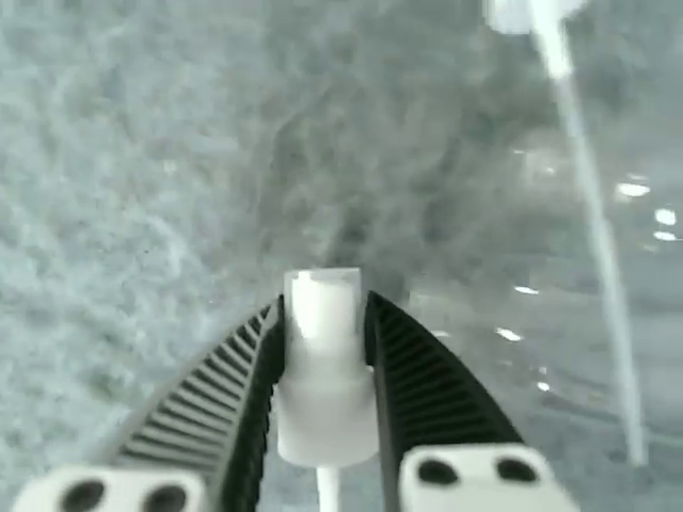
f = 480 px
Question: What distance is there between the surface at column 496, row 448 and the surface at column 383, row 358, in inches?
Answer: Best guess: 1.3 in.

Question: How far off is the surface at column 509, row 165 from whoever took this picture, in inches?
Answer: Looks like 5.2 in.

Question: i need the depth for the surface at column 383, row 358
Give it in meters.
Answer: Estimated at 0.108 m.

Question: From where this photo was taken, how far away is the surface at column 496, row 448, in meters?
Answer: Roughly 0.079 m from the viewpoint.

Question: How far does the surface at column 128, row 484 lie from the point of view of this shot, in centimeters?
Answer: It's 7.1 cm away.

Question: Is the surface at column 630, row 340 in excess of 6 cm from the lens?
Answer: yep

